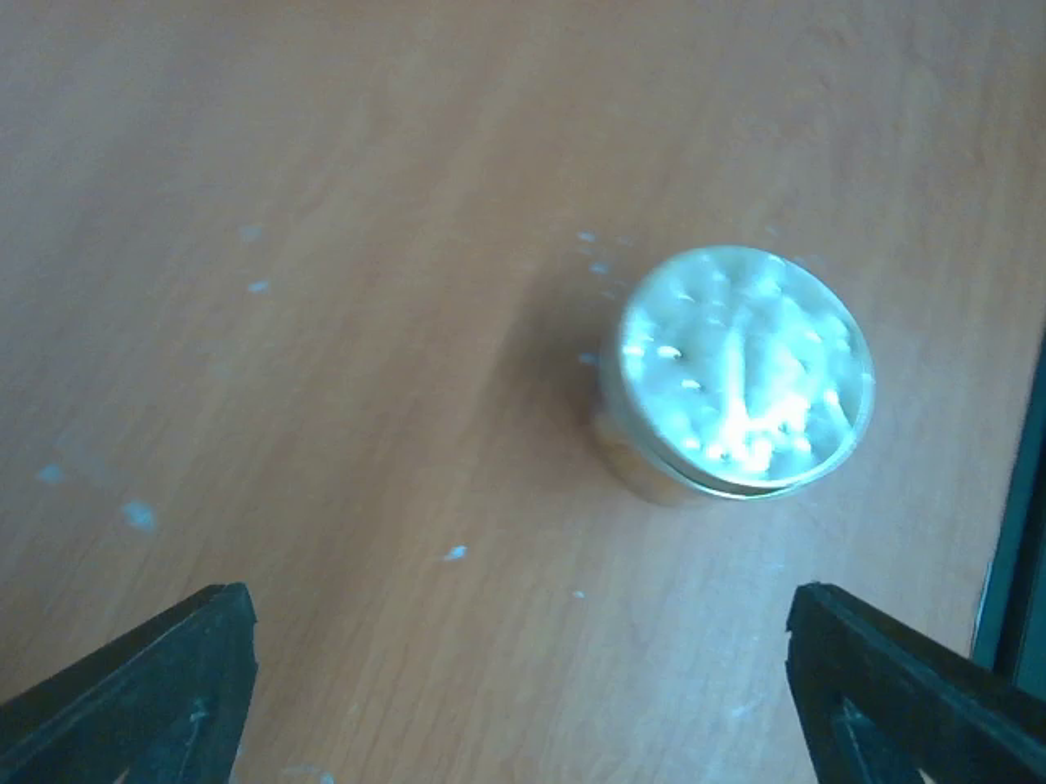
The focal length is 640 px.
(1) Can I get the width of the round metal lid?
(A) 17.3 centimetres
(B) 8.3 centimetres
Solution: B
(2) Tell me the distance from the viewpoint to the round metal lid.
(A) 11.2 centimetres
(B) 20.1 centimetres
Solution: B
